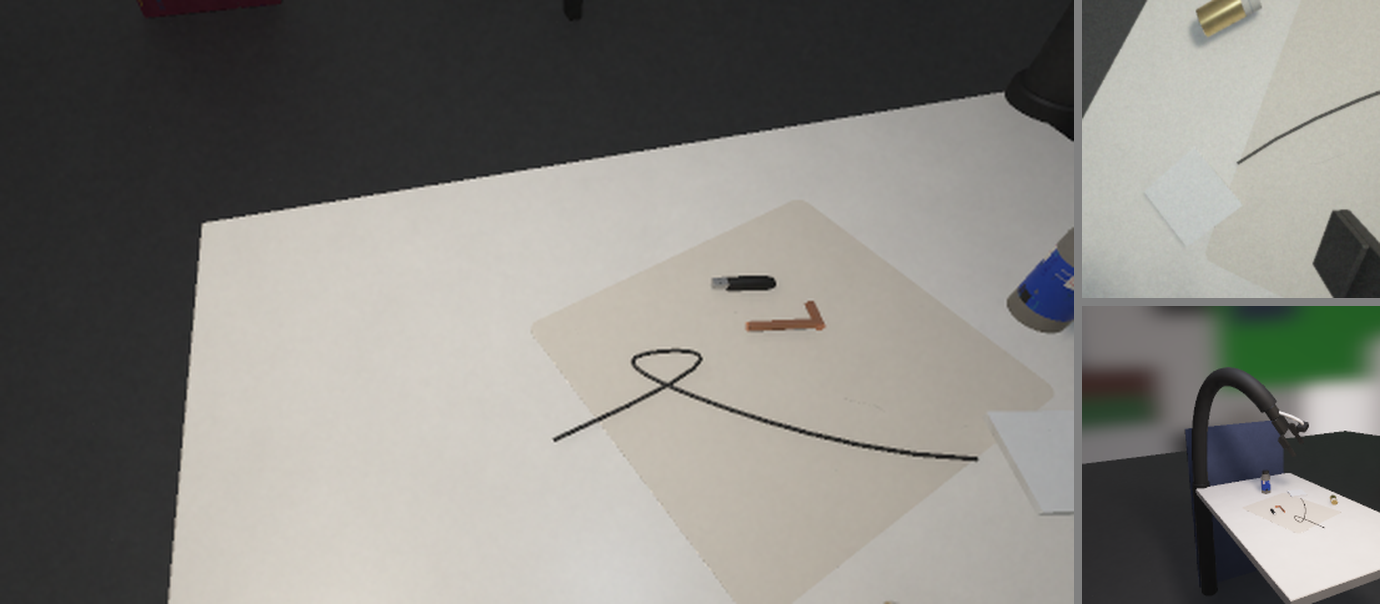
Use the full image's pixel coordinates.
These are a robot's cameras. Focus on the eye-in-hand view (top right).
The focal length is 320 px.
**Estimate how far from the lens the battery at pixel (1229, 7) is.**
Depth: 277 millimetres.

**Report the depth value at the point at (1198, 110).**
It's roughly 309 millimetres from the lens.

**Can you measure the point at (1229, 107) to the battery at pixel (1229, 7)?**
~84 millimetres

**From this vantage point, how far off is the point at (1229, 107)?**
The camera is 305 millimetres from the point at (1229, 107).

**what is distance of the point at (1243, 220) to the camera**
I'd say 306 millimetres.

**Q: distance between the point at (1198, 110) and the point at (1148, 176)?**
Looks like 84 millimetres.

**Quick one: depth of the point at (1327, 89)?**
Its depth is about 293 millimetres.

